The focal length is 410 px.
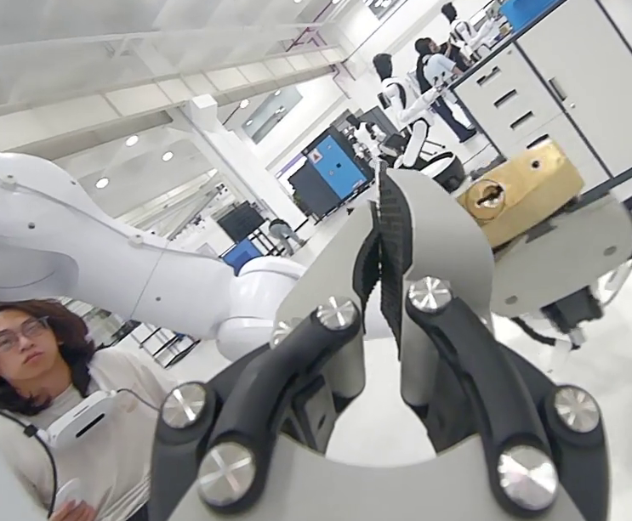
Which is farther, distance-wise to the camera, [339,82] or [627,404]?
[339,82]

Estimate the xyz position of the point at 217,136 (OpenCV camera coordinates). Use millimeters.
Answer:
(-1445, -1843, 5952)

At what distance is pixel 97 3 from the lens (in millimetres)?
4216

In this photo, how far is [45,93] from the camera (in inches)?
182.33

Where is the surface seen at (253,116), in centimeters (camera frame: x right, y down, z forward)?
(-103.6, -243.7, 667.7)

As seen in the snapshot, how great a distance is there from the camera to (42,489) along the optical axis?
0.991 meters

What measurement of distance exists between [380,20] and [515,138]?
517.3 cm

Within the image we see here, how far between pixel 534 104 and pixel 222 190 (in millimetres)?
5299

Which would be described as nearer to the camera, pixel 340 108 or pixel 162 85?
pixel 162 85

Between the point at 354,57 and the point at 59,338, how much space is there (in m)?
6.546

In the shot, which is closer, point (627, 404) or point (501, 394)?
point (501, 394)

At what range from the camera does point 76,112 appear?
185.41 inches

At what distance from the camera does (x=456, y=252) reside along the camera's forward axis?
0.332ft

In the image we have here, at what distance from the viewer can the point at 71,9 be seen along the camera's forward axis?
4132 mm

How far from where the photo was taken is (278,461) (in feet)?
0.231

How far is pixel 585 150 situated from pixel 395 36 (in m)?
5.093

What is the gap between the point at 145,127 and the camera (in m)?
5.572
